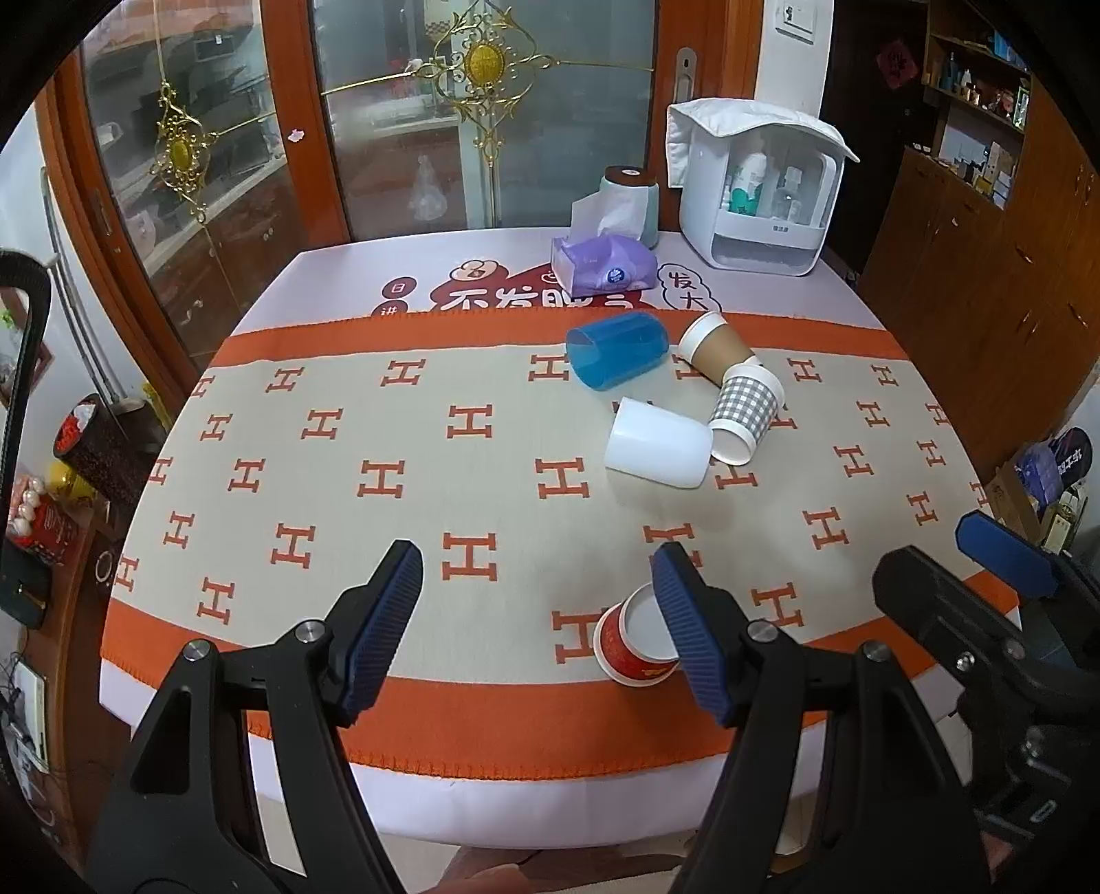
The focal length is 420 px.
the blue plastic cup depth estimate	43.8 cm
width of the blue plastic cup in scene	7.1 cm
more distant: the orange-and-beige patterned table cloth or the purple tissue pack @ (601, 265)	the purple tissue pack
